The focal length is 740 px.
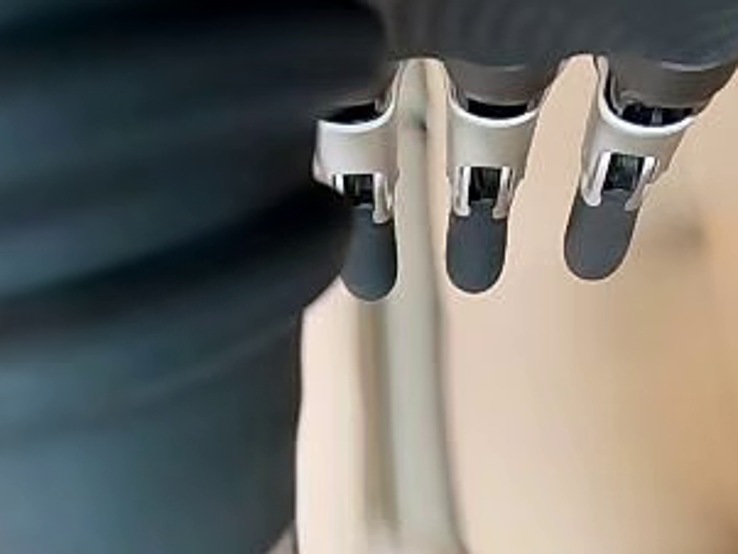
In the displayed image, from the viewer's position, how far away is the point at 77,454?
59mm

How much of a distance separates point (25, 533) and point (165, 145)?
3.4 centimetres

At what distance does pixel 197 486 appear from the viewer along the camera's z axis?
6.4 centimetres

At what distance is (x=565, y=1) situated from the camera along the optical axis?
7.5cm

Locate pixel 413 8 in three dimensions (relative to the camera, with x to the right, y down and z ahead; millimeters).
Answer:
(4, -25, 73)

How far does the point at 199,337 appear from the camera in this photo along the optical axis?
2.30 inches

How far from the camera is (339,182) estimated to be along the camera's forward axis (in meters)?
0.155

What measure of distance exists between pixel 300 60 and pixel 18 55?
0.017m

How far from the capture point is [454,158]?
0.170 meters

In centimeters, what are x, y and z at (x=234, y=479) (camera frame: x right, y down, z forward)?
(-1.2, 1.8, 6.6)

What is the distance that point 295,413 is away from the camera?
0.236ft

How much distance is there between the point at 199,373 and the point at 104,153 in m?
0.019

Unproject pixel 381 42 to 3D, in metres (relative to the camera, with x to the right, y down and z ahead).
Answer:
(0.001, -0.018, 0.061)

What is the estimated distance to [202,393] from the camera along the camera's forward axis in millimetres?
61

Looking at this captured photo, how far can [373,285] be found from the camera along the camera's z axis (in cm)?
18.0
